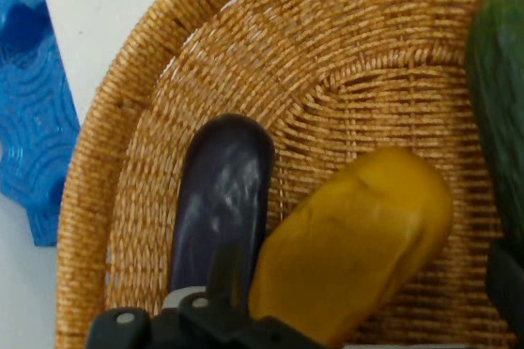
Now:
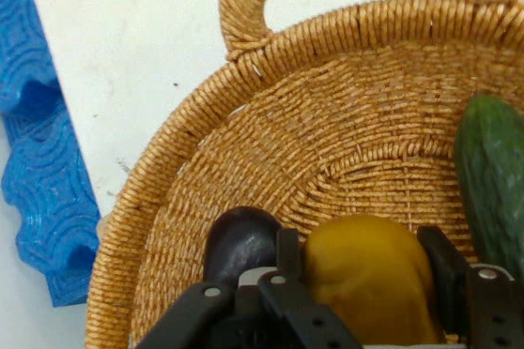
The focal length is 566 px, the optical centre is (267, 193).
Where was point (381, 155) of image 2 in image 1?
[386, 63]
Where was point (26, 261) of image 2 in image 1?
[7, 195]
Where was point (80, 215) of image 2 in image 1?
[63, 145]
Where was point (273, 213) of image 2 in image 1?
[267, 127]
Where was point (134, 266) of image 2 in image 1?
[114, 172]
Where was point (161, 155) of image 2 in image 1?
[145, 44]
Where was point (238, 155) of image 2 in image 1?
[231, 59]
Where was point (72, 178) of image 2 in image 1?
[56, 107]
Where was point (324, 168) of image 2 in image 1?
[323, 78]
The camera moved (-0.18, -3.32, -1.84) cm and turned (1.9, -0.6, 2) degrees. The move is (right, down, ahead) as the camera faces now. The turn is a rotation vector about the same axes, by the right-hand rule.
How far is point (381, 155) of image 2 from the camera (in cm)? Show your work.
In image 1: (386, 63)
Lens distortion: small
Corrected for the turn = (386, 63) rotated by (-1.9, 0.6, -2) degrees = (387, 78)
Parallax in y = 78 - 155 = -77 px
Pixels from centre = 78 - 193 = -115 px
Depth = (focal length * move down - pixels from centre * move ahead) / parallax = (566 * (-3.32) - (-115) * (-1.84)) / (-77) = (-1879.12 - 211.6) / (-77) = -2090.72 / (-77) = 27.2 cm
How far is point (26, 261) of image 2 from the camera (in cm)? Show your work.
In image 1: (7, 195)
Lens distortion: small
Corrected for the turn = (7, 195) rotated by (-1.9, 0.6, -2) degrees = (14, 223)
Parallax in y = 223 - 261 = -38 px
Pixels from centre = 223 - 193 = 30 px
Depth = (focal length * move down - pixels from centre * move ahead) / parallax = (566 * (-3.32) - 30 * (-1.84)) / (-38) = (-1879.12 - (-55.2)) / (-38) = -1823.92 / (-38) = 48.0 cm
